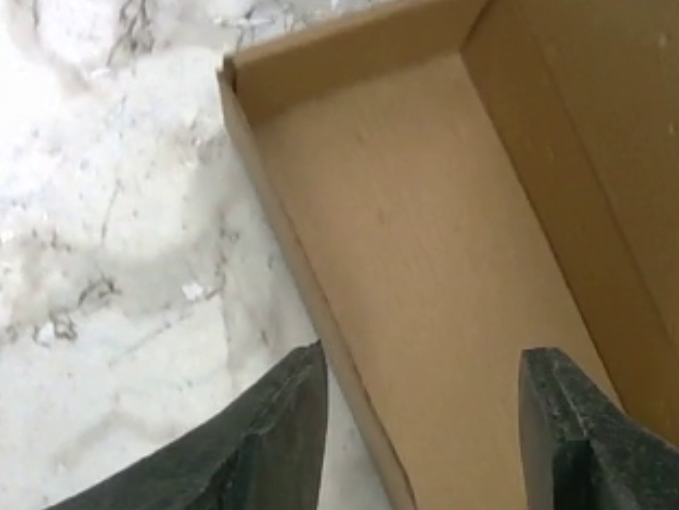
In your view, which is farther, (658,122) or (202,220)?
(202,220)

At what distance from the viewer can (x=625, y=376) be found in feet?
0.950

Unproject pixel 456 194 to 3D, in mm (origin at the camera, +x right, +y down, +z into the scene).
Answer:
(43, -22, 309)

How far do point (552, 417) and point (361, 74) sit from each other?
0.219 m

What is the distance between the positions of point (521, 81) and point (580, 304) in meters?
0.083

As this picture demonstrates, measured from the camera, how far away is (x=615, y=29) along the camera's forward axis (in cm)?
23.8

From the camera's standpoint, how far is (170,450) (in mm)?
101

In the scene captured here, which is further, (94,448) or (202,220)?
(202,220)

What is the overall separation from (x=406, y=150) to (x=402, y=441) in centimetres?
10.3

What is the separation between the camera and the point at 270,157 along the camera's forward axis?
0.302 metres

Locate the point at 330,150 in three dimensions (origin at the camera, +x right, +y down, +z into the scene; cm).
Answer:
(-0.2, -3.7, 30.6)

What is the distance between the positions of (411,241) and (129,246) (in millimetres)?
94

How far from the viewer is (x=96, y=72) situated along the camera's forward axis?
1.005ft

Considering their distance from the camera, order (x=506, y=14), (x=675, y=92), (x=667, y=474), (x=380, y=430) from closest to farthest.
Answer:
1. (x=667, y=474)
2. (x=675, y=92)
3. (x=380, y=430)
4. (x=506, y=14)

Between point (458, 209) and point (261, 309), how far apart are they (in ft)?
0.257

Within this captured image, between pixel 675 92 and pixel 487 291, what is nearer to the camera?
pixel 675 92

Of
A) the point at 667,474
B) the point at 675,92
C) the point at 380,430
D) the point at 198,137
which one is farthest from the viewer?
the point at 198,137

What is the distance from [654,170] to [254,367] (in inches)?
5.60

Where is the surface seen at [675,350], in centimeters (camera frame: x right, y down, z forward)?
(10.6, 3.0, 25.8)

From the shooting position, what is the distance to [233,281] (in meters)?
0.294

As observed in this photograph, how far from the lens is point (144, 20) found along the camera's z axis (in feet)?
1.028

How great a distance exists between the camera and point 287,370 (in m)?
0.133

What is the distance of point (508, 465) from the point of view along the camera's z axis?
11.33 inches
